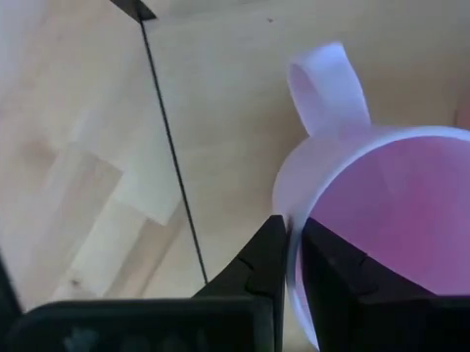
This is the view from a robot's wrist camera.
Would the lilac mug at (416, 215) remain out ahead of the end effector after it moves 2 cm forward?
yep
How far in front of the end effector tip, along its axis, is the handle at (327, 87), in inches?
1.4 in
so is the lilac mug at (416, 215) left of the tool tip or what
nope
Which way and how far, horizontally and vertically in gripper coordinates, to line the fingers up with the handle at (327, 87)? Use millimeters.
13 mm to the right, then 44 mm up
